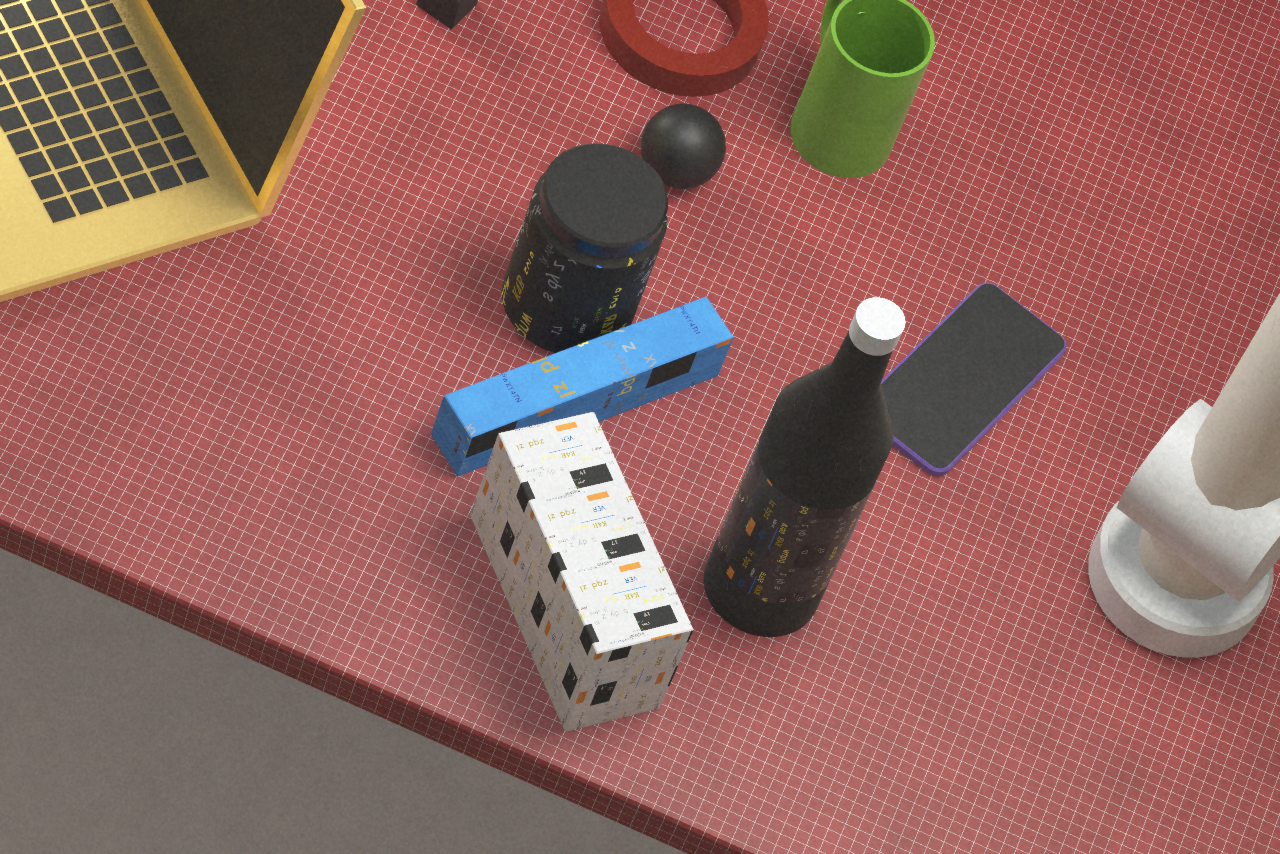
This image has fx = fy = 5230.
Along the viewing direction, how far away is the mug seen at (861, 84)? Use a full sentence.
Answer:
From the lens, the mug seen at (861, 84) is about 3.43 meters away.
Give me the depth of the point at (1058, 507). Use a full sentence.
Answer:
By my estimate, the point at (1058, 507) is 3.40 meters from the camera.
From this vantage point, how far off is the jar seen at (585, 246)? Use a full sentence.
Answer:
The jar seen at (585, 246) sits 3.29 meters from the camera.
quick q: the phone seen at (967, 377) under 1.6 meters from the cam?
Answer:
Nope.
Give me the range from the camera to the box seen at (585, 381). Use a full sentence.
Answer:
By my estimate, the box seen at (585, 381) is 3.32 meters from the camera.
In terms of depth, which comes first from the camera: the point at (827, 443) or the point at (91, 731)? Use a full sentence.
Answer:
Checking the point at (827, 443) against the point at (91, 731), the one with less depth is the point at (827, 443).
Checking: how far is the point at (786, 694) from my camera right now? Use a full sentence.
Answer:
Measured from the camera, the point at (786, 694) is 3.28 meters away.
